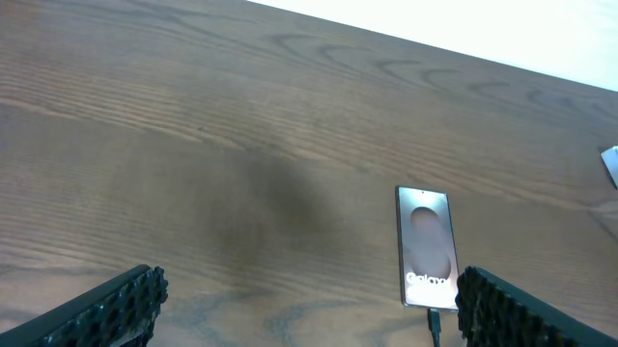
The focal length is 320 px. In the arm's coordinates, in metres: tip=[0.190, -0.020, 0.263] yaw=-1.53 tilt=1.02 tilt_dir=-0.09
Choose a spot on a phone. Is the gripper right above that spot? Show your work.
Phone: at (428, 255)
Going straight down, the gripper lands at: (254, 340)
Gap right in the image ~ 0.210 m
Gap up in the image ~ 0.102 m
Image right, in the arm's axes = (cos(yaw), sin(yaw)) = (cos(-1.53), sin(-1.53)) = (0.041, -0.999)
Image up, in the arm's axes = (-sin(yaw), cos(yaw)) = (0.999, 0.041)
Move = gap right * image right + gap up * image up = 0.210 * (0.041, -0.999) + 0.102 * (0.999, 0.041) = (0.111, -0.206) m
Target = tip + move = (0.190, -0.020) + (0.111, -0.206) = (0.301, -0.226) m
Length of the move = sqrt(0.111**2 + (-0.206)**2) = 0.234 m
Lined up (within 0.02 m)? 0.234 >= 0.02, so no
